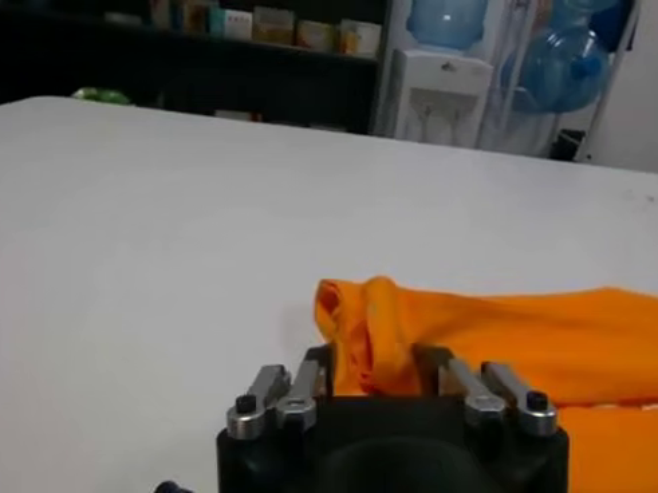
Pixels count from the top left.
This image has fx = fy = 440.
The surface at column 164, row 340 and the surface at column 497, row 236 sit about 295 mm from each other.
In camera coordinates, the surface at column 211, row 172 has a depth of 468 mm.
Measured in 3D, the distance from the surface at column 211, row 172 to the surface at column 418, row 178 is 236 mm.
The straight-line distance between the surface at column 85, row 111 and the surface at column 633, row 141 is 2154 mm.
